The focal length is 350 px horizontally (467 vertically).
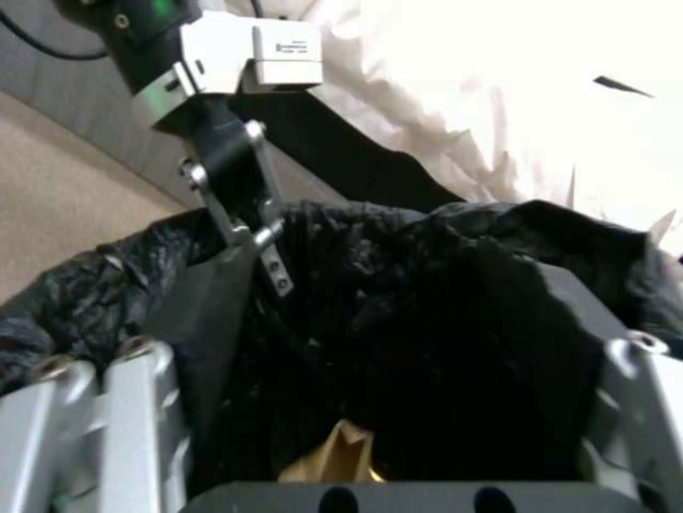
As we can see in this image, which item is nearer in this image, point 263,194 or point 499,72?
point 263,194

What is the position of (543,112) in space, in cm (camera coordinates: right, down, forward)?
(37.6, -20.5, 64.5)

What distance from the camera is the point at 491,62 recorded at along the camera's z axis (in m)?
0.58

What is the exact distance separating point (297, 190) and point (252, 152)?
0.50 metres

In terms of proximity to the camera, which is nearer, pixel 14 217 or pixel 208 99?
pixel 208 99

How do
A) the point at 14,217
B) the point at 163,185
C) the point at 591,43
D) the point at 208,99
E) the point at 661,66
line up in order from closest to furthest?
1. the point at 208,99
2. the point at 14,217
3. the point at 163,185
4. the point at 661,66
5. the point at 591,43

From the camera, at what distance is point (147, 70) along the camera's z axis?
17.1 centimetres

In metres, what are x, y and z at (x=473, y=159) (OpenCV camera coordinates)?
(0.239, -0.136, 0.635)

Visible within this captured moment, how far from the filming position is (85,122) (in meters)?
0.62

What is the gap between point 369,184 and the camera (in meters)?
0.70

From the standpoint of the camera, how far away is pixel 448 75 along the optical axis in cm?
56.3

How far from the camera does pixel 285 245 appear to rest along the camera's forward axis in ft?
0.76

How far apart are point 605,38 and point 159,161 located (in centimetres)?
181.1

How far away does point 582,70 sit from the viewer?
1.41 m

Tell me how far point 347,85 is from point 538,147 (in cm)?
37.6

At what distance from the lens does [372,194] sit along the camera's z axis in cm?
70.9

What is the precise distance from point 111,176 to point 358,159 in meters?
0.46

